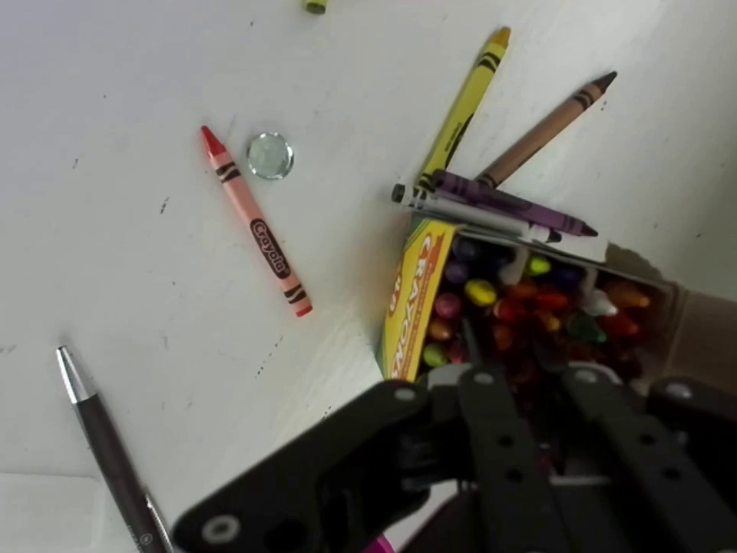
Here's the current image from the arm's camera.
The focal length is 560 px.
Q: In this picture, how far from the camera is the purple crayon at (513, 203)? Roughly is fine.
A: 25 cm
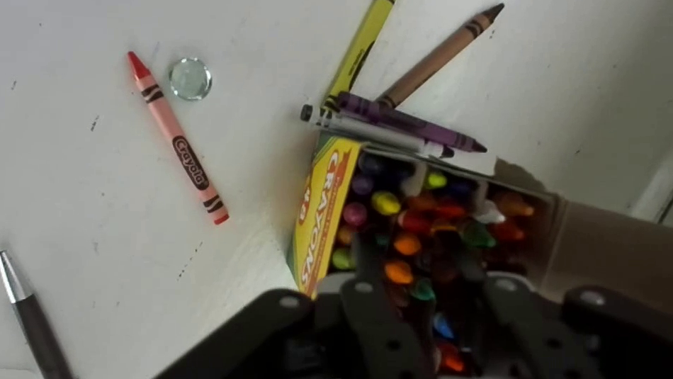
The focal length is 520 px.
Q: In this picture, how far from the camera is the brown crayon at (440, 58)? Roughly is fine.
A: 27 cm
